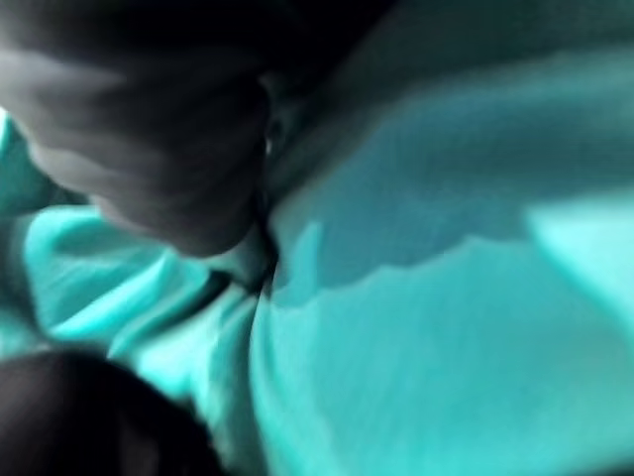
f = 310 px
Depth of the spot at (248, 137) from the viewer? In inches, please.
2.7 in
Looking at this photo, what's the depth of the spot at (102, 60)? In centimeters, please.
5.0 cm
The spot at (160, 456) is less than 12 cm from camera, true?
Yes
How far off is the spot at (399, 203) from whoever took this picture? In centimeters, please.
6.9 cm
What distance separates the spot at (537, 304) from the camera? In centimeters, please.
5.0 cm
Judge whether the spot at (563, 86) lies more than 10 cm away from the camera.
No
